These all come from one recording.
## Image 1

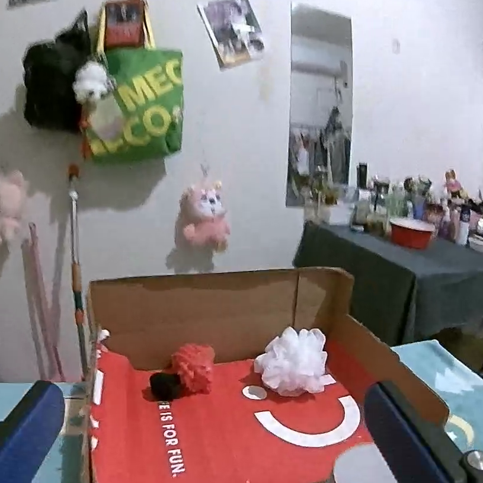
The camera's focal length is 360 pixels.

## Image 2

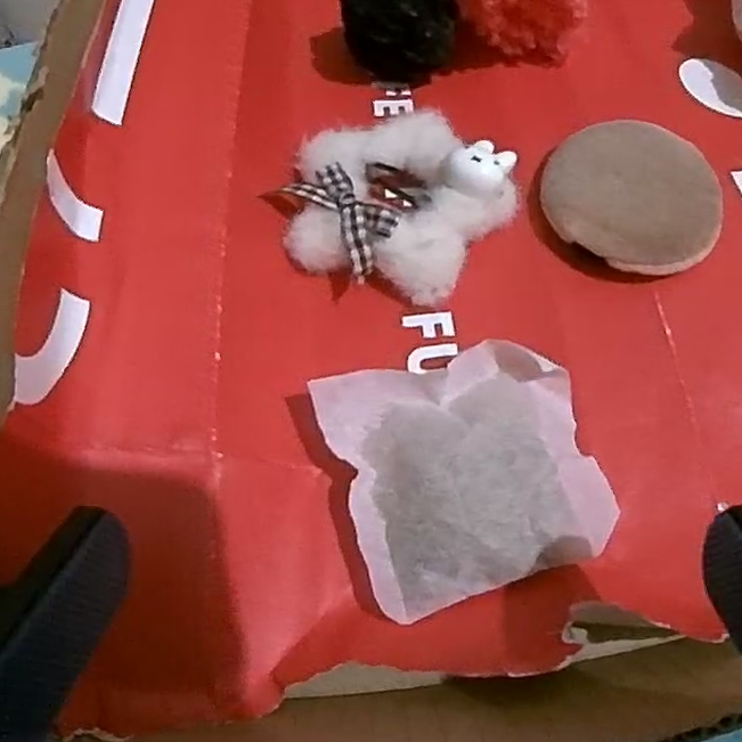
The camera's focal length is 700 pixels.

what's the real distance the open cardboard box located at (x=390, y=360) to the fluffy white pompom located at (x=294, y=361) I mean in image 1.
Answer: A string stretched from the open cardboard box located at (x=390, y=360) to the fluffy white pompom located at (x=294, y=361) would measure 12.3 centimeters.
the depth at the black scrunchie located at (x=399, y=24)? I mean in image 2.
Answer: The black scrunchie located at (x=399, y=24) sits 19.5 centimeters from the camera.
